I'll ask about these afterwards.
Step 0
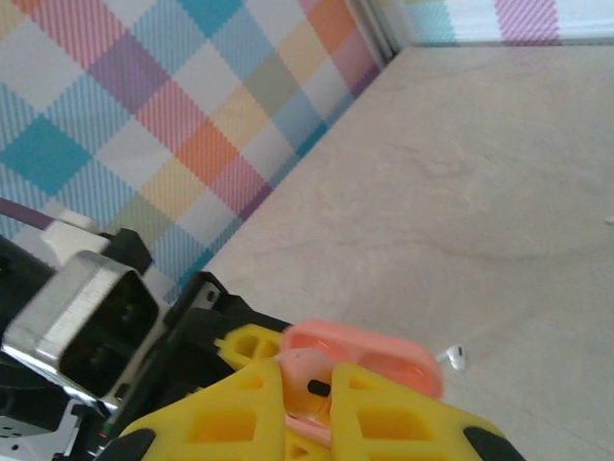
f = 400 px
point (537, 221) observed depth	0.432m
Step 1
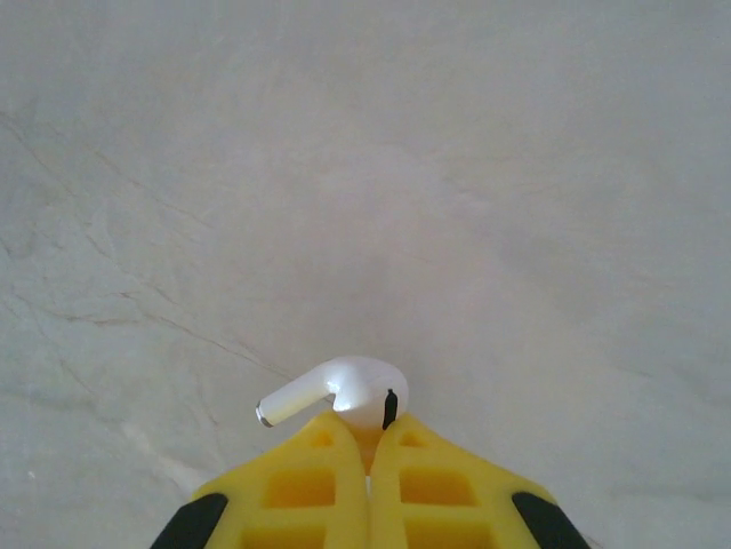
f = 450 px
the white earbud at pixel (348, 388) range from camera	0.093m
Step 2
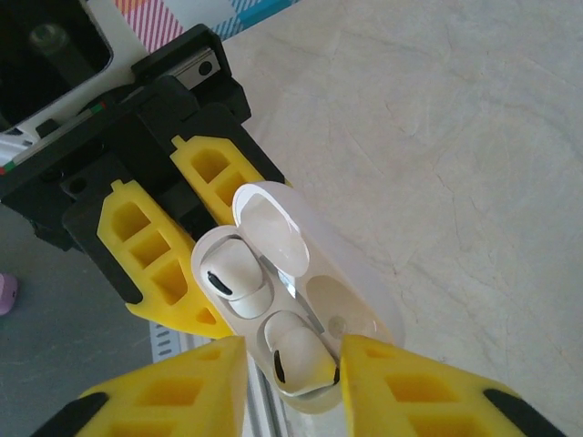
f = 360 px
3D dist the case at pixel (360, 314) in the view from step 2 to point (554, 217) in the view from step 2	0.339m
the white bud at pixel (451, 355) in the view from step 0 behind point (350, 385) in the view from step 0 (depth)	0.306m
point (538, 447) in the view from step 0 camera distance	0.318m
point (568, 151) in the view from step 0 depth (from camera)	0.462m
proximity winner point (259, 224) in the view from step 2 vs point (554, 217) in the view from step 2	point (259, 224) in the view from step 2
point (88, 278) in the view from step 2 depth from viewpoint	0.497m
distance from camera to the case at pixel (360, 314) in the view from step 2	0.085m
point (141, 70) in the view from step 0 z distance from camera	0.613m
